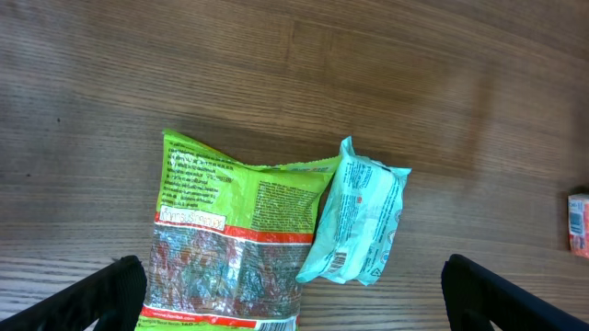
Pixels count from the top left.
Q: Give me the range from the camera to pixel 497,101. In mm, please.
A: 330 mm
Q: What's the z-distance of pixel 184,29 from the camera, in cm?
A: 24.1 cm
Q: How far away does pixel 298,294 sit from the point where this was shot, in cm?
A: 25.3 cm
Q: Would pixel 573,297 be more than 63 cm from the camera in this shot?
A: No
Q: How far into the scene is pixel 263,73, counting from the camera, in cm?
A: 25.9 cm
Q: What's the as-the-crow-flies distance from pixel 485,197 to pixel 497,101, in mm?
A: 107 mm
